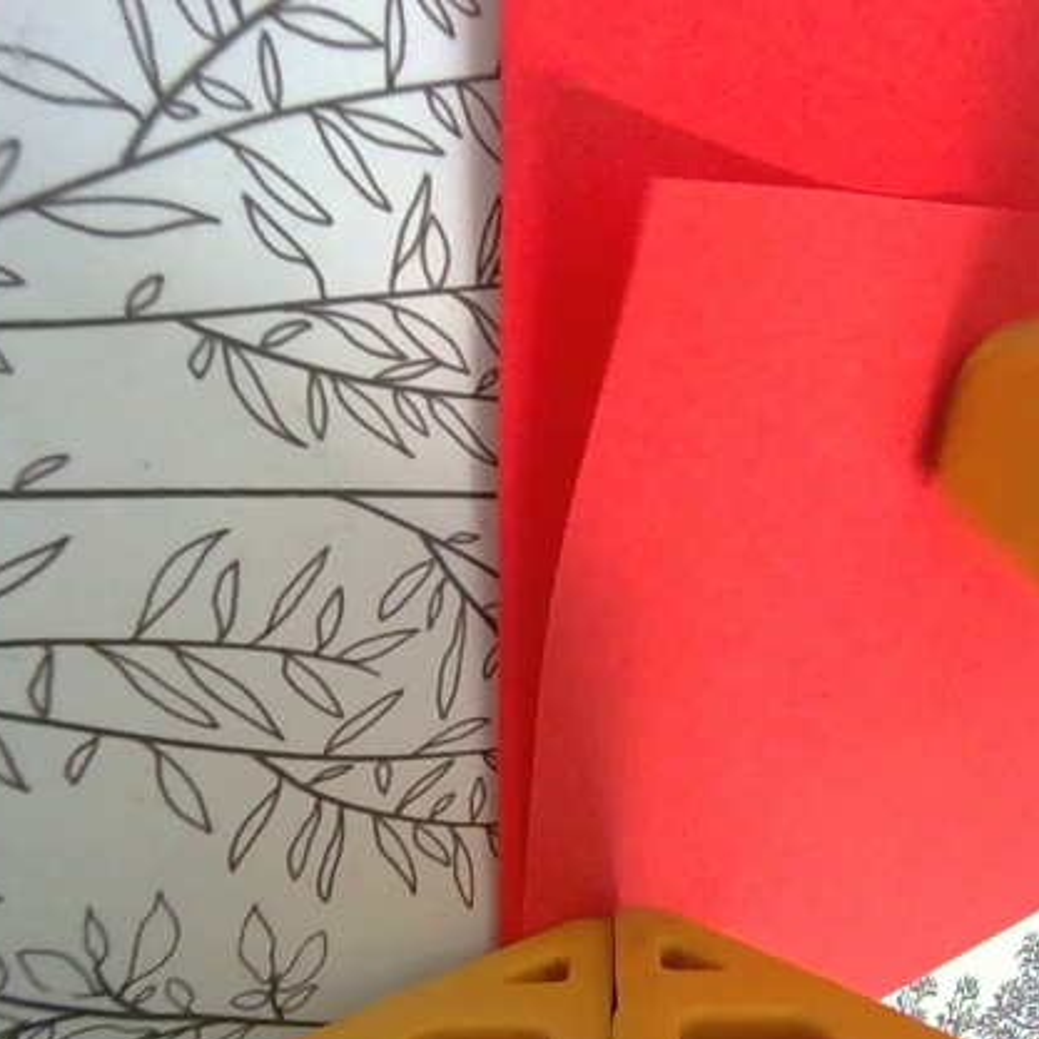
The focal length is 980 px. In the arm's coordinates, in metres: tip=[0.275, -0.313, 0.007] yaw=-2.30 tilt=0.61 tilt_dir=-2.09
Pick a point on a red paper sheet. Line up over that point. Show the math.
Red paper sheet: pixel (820, 721)
Spot straight below the gripper: (605, 956)
Error right in the image ~ 0.025 m
Error up in the image ~ 0.018 m
Image right, in the arm's axes = (cos(yaw), sin(yaw)) = (cos(-2.30), sin(-2.30)) = (-0.666, -0.746)
Image up, in the arm's axes = (-sin(yaw), cos(yaw)) = (0.746, -0.666)
Move = error right * image right + error up * image up = 0.025 * (-0.666, -0.746) + 0.018 * (0.746, -0.666) = (-0.003, -0.031) m
New position = tip + move = (0.275, -0.313) + (-0.003, -0.031) = (0.272, -0.344) m
Distance to move = sqrt((-0.003)**2 + (-0.031)**2) = 0.031 m
Lined up to begin with (within 0.02 m)? 0.031 >= 0.02, so no
